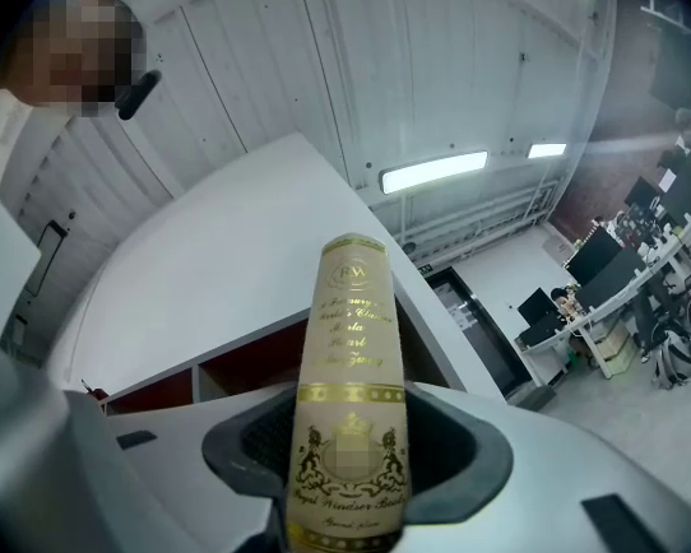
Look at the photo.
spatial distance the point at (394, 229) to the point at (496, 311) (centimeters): 226.1
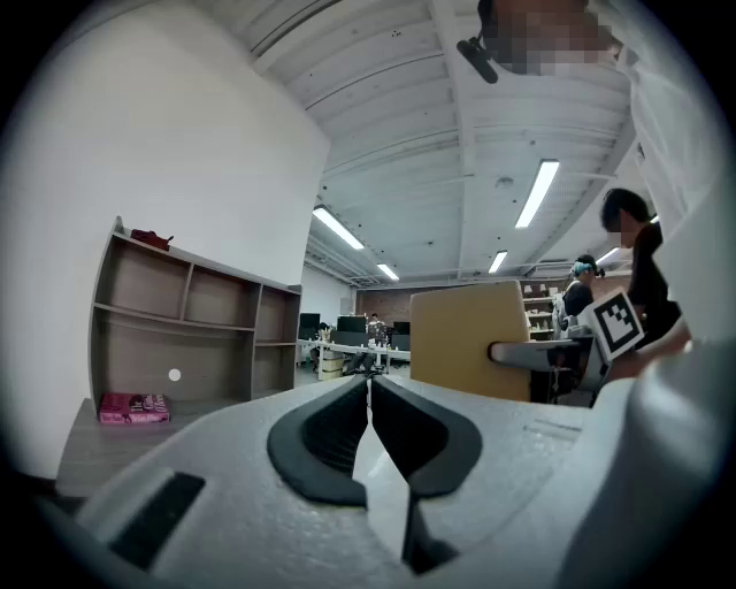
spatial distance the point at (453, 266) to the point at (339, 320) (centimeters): 345.2
